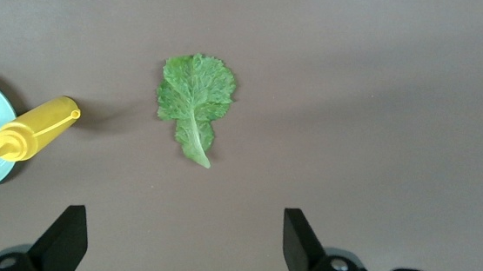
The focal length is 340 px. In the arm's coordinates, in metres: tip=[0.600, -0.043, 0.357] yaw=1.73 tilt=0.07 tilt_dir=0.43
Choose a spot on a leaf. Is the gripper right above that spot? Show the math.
Leaf: at (197, 87)
Spot straight below the gripper: (196, 91)
Gap right in the image ≈ 0.002 m
Gap up in the image ≈ 0.007 m
Image right, in the arm's axes = (cos(yaw), sin(yaw)) = (cos(1.73), sin(1.73)) = (-0.159, 0.987)
Image up, in the arm's axes = (-sin(yaw), cos(yaw)) = (-0.987, -0.159)
Move = gap right * image right + gap up * image up = 0.002 * (-0.159, 0.987) + 0.007 * (-0.987, -0.159) = (-0.007, 0.001) m
New position = tip + move = (0.600, -0.043) + (-0.007, 0.001) = (0.593, -0.042) m
Distance to move = sqrt((-0.007)^2 + 0.001^2) = 0.007 m
Lined up (within 0.02 m)? 0.007 < 0.02, so yes
